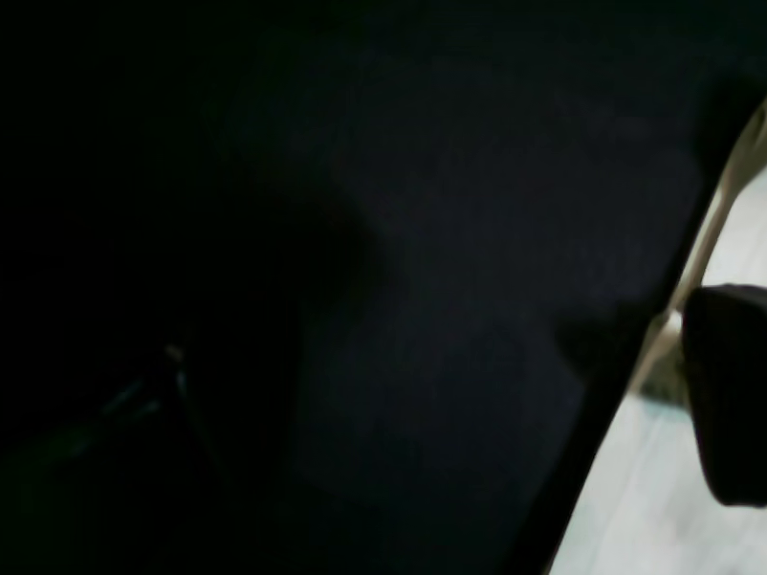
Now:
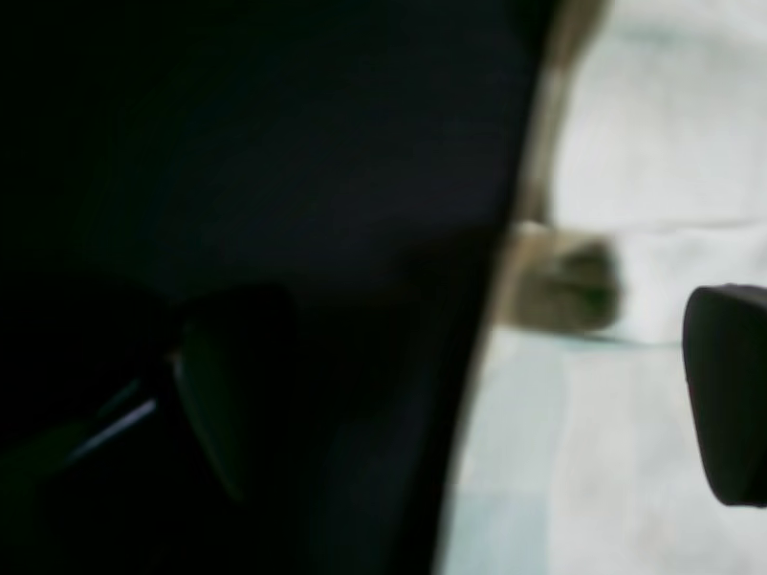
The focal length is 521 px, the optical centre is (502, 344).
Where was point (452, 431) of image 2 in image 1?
[583, 458]
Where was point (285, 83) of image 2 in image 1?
[517, 181]
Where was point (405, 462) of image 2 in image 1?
[543, 473]
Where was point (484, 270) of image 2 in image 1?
[633, 342]
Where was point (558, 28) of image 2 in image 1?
[734, 163]
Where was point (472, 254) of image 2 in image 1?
[627, 328]
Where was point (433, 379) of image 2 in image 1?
[577, 416]
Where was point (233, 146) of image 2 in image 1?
[472, 221]
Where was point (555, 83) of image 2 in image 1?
[721, 206]
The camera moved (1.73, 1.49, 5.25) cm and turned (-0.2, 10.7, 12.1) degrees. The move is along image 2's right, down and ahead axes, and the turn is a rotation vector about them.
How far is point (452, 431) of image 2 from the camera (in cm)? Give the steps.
Match in image 1: (583, 458)
Lens distortion: small
Without the rotation = (583, 458) rotated by (0.2, -10.7, -12.1) degrees = (507, 445)
Shift in x = 507 - 452 = 55 px
Pixels from centre = 507 - 502 = 5 px
Depth = (focal length · move right - pixels from centre · move ahead) / shift = (521 · 1.73 - 5 · 5.25) / 55 = (901.33 - 26.25) / 55 = 875.08 / 55 = 15.9 cm
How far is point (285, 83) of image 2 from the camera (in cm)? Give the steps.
Match in image 1: (517, 181)
Lens distortion: small
Without the rotation = (517, 181) rotated by (0.2, -10.7, -12.1) degrees = (384, 187)
Shift in y = 187 - 83 = 104 px
Pixels from centre = 187 - 344 = -157 px
Depth = (focal length · move down - pixels from centre · move ahead) / shift = (521 · 1.49 - (-157) · 5.25) / 104 = (776.29 - (-824.25)) / 104 = 1600.54 / 104 = 15.4 cm
